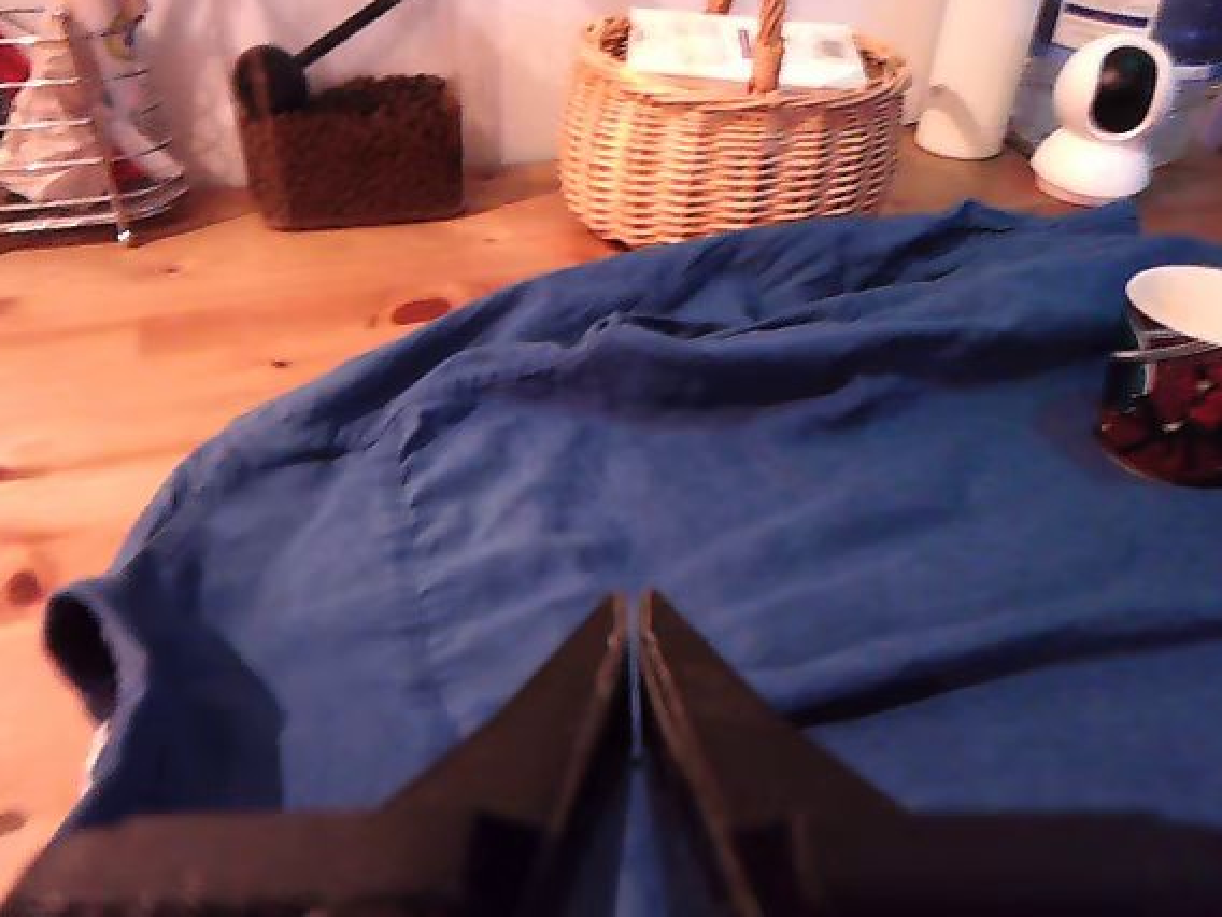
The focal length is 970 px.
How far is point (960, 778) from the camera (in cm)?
31.8
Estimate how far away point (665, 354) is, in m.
0.455
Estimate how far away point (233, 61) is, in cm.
63.5
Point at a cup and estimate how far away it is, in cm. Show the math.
Position in the image: (1190, 388)
Edges: (1184, 265), (1184, 485)
Size in the image = 485 - 265 = 220 px
True size ≈ 10.6 cm
Distance from the camera = focal length · true size / size in the image = 970 · 10.6 / 220 = 46.7 cm
